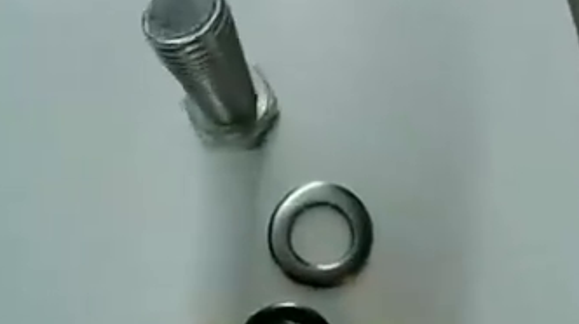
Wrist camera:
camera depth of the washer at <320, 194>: 13.3 centimetres.
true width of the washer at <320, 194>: 3.7 centimetres.
